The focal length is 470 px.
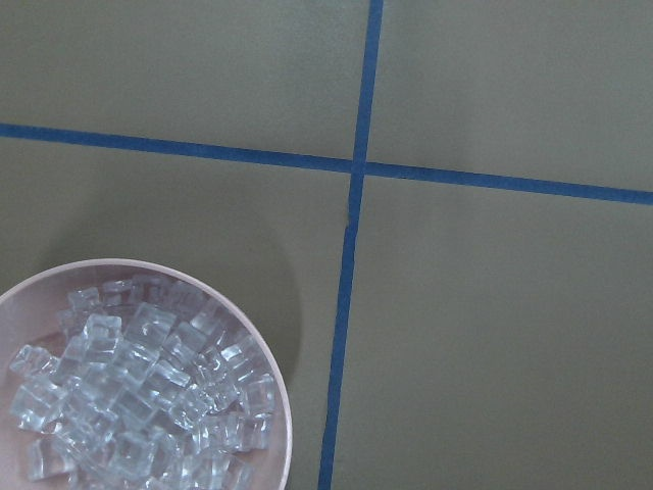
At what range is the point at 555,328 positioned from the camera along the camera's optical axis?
1.209ft

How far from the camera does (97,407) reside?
0.305 meters

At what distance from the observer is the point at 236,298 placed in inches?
14.22

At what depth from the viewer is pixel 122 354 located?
306mm

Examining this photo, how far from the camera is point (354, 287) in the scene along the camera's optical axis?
14.32 inches

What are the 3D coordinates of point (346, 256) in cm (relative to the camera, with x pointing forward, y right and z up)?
(36.3, 1.4, -1.0)

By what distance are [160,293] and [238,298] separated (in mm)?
67

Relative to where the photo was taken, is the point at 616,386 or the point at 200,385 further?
the point at 616,386

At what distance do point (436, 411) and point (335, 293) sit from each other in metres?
0.122

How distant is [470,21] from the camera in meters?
0.361

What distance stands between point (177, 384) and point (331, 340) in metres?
0.117

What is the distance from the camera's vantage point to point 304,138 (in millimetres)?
360

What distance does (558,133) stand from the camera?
1.195 feet

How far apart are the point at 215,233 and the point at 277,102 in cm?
11.0

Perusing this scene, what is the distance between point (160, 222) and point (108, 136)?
7.5cm

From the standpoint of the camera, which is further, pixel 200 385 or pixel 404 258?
pixel 404 258

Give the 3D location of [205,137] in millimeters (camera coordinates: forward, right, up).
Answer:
(358, -93, 81)

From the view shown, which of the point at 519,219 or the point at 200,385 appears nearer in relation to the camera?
the point at 200,385

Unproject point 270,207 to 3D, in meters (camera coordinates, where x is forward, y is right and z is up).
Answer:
(0.361, -0.043, 0.027)

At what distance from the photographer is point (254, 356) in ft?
1.004

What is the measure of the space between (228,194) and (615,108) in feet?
1.007
